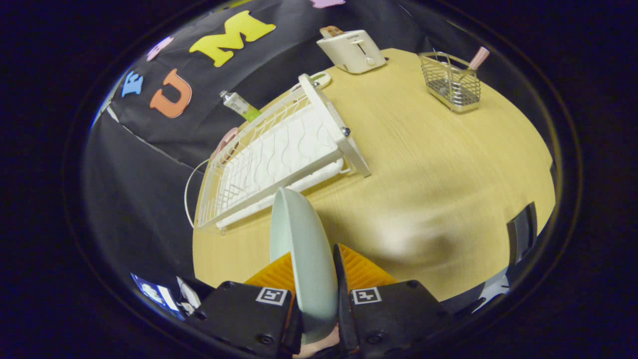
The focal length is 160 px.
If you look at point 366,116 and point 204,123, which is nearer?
point 366,116

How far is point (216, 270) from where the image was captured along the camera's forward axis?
28.9 cm

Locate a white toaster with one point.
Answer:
[352,50]

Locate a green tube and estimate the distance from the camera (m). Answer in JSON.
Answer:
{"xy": [239, 106], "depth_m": 0.423}

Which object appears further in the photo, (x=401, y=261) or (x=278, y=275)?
(x=401, y=261)

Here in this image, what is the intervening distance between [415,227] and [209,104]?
942 millimetres

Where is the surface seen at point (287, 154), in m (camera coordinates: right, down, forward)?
(-0.073, -0.067, 0.315)

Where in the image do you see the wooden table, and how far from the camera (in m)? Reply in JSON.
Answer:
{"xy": [424, 165], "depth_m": 0.175}

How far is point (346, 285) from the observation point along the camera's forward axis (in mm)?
76

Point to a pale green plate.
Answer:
[298,239]

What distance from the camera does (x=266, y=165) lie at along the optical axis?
338 mm

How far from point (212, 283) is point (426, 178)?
568mm

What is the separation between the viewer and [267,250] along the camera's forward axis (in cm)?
23.6

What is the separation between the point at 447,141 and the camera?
17.1 cm

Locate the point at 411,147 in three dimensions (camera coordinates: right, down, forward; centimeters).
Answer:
(12.3, -5.7, 19.5)

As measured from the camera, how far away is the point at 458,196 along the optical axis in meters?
0.13

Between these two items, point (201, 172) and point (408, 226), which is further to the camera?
point (201, 172)

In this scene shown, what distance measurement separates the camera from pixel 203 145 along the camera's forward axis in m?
0.76

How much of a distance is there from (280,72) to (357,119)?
1.824 feet

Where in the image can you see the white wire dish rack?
(279, 154)

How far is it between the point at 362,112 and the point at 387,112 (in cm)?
5.1

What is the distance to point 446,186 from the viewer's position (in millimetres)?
148

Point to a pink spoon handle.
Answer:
(480, 58)
